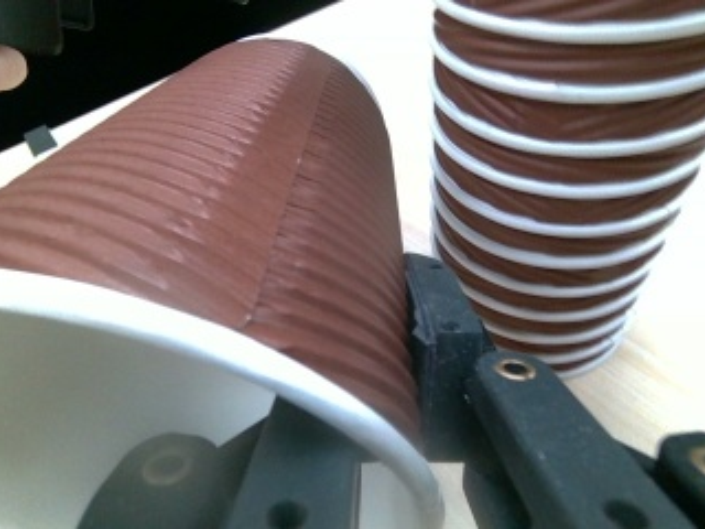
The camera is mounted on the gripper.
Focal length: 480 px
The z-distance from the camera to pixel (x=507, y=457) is 6.2 centimetres.
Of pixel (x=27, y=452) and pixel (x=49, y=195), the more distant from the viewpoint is pixel (x=27, y=452).
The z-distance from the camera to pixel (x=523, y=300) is 17.1 centimetres.
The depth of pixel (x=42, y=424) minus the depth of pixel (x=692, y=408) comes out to -6.3 centimetres.
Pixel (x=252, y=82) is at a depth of 11.0 centimetres.
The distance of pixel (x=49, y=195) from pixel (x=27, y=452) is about 8.9 centimetres.
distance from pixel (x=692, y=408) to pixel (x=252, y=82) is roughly 20.1 centimetres
